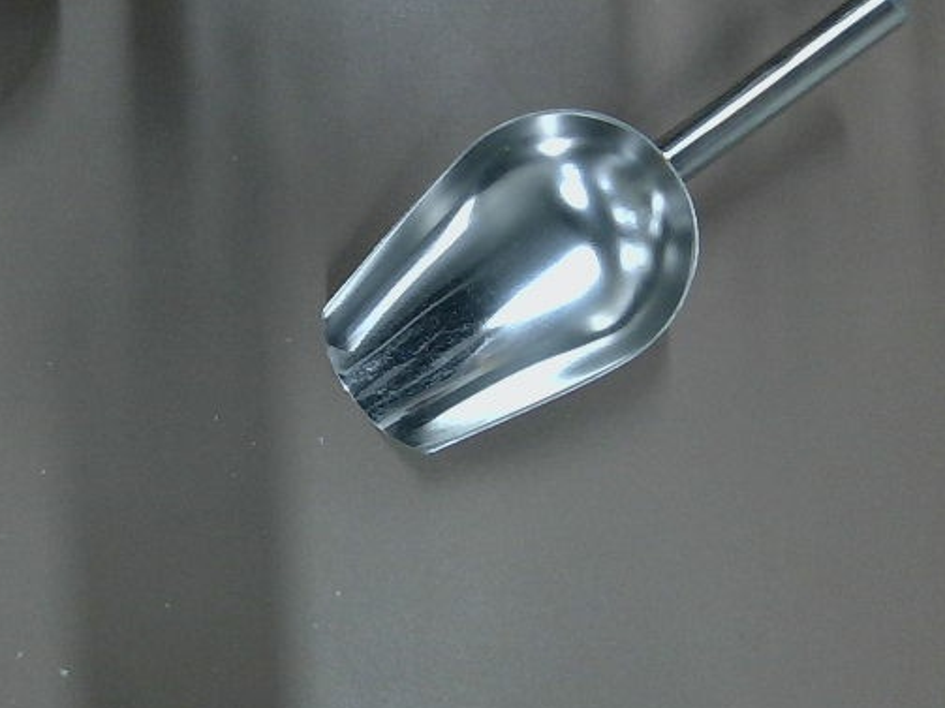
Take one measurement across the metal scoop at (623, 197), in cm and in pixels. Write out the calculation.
Actual span ≈ 8.0 cm
Edges: (580, 111), (679, 309)
Span in pixels = √((679 − 580)² + (309 − 111)²) = 221 px
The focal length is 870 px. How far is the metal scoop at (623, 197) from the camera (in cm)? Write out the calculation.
Depth = focal length × actual span / span in pixels = 870 × 8.0 / 221 = 31.5 cm
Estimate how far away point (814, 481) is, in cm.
34.9
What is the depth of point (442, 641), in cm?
35.3
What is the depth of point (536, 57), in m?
0.351
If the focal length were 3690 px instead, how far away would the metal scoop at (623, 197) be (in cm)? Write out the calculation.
Depth = focal length × actual span / span in pixels = 3690 × 8.0 / 221 = 133.6 cm
